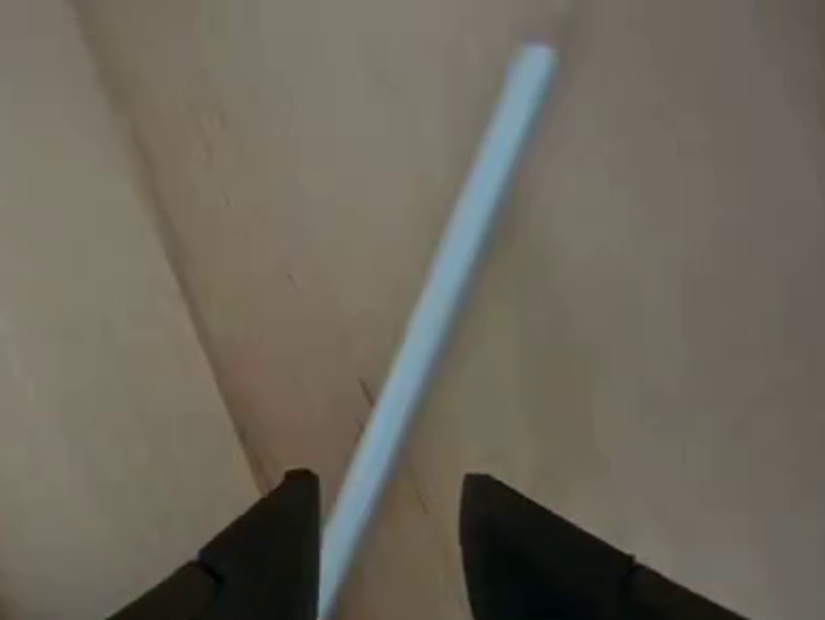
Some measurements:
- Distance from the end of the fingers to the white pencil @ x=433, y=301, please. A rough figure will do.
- 2 inches
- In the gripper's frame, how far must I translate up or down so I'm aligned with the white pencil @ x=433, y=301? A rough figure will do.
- up 1 inch
